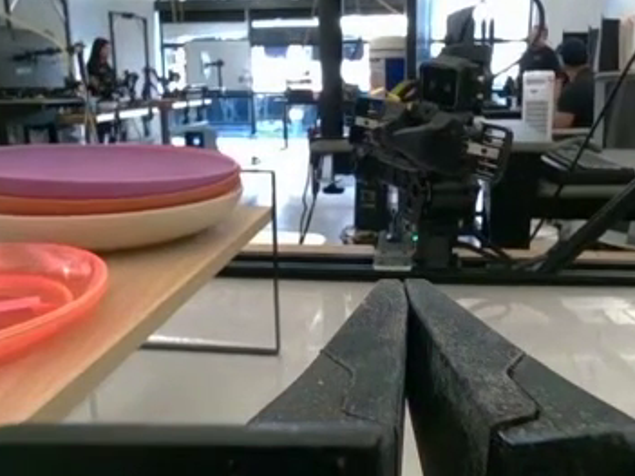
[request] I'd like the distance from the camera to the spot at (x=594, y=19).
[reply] ~16.8 ft
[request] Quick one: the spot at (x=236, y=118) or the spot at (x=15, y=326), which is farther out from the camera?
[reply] the spot at (x=236, y=118)
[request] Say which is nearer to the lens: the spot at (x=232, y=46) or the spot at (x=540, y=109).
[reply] the spot at (x=540, y=109)
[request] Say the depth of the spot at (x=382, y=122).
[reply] ~2.1 ft
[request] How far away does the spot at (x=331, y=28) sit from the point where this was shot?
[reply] ~3.7 ft
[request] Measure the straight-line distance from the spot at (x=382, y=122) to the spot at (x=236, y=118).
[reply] ~15.2 ft
